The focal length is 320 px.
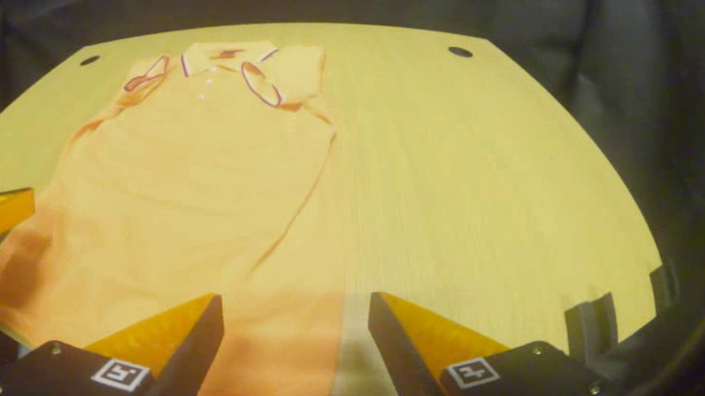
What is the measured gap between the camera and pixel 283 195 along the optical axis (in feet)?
0.842

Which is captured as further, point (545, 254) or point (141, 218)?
point (545, 254)

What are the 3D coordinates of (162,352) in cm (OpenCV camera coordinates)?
(-6.3, 6.6, 8.2)

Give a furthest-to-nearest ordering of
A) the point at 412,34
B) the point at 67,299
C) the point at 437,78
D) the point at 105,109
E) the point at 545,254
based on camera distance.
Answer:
the point at 412,34 → the point at 437,78 → the point at 105,109 → the point at 545,254 → the point at 67,299

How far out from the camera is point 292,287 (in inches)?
8.07

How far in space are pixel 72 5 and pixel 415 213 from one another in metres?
0.977

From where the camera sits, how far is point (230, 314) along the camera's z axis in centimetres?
18.3

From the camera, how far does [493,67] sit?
49.5 cm

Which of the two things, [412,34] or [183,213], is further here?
[412,34]

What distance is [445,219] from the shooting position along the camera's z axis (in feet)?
0.859

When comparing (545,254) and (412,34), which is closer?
(545,254)

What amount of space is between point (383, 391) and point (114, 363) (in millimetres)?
164

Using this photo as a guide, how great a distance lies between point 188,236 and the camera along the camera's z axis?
21.6 centimetres

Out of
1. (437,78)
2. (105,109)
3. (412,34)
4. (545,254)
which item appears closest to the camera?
(545,254)

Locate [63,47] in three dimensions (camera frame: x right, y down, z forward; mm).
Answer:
(-805, -477, 474)

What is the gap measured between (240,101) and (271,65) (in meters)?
0.101

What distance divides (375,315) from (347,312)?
0.188 feet

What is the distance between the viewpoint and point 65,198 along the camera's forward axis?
0.208m

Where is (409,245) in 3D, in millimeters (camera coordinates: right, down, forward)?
(46, 44, 241)

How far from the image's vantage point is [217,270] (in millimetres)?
202

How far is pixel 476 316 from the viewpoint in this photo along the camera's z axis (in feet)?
0.672

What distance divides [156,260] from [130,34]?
72.9 centimetres

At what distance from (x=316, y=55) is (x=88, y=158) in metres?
0.362
